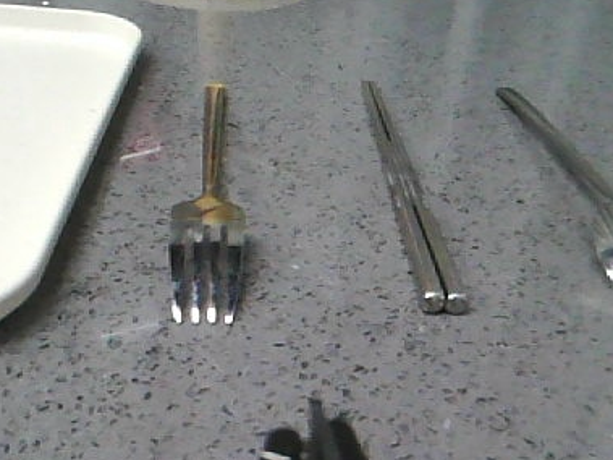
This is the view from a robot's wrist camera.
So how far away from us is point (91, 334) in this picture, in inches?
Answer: 9 in.
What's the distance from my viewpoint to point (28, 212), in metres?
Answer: 0.27 m.
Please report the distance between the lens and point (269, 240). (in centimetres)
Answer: 27 cm.
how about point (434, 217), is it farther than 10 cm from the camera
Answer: Yes.
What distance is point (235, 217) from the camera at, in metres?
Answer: 0.25 m.
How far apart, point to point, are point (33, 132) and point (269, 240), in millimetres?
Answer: 119 mm.
